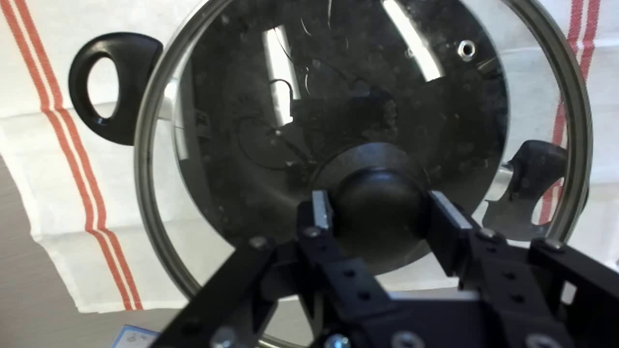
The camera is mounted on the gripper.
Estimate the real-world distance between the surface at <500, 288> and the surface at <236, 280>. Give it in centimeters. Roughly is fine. 7 cm
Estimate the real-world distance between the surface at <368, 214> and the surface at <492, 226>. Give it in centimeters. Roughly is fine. 18 cm
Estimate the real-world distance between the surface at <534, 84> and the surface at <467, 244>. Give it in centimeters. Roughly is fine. 30 cm
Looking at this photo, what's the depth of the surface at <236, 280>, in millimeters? 99 mm
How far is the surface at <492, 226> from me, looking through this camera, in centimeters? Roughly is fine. 28 cm
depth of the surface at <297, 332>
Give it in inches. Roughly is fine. 19 in
